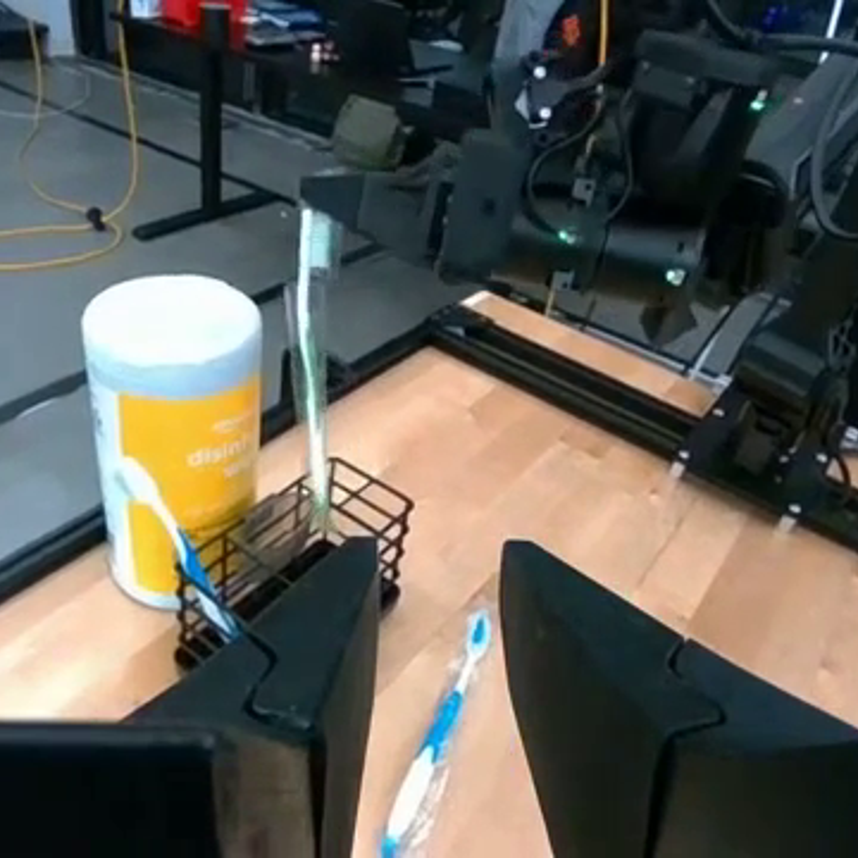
My camera shows the pale toothbrush @ (423, 773); should I move up or down in this frame to point straight at it?
Answer:
Down.
By how much should the gripper move forward to bring its tips level with the pale toothbrush @ (423, 773)?
Answer:
Approx. 275 mm.
How far does the hand have to reach forward to get level with the holder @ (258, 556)?
Answer:
Approx. 370 mm.
